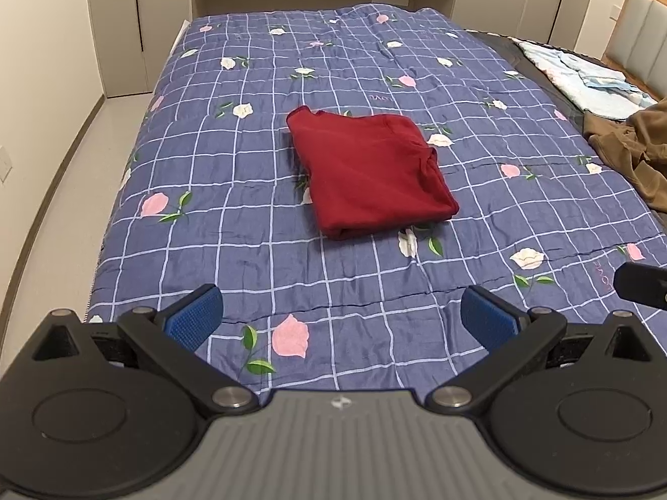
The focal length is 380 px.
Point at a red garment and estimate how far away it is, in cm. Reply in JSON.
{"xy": [373, 170], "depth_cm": 52.5}
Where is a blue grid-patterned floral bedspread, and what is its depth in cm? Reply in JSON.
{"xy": [544, 227], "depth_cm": 53.0}
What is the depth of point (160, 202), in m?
0.50
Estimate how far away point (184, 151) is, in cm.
58.9
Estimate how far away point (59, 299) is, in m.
0.90
